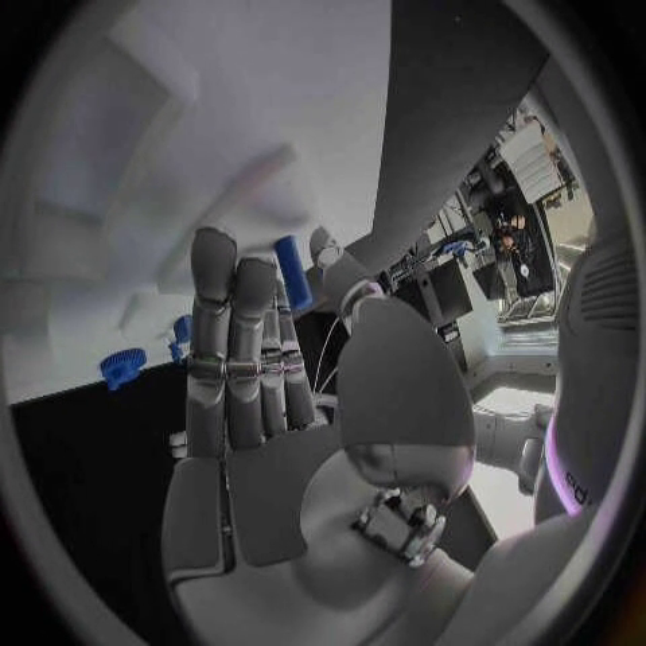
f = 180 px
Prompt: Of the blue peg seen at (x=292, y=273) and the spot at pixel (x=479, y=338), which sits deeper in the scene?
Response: The spot at pixel (x=479, y=338) is the farther one.

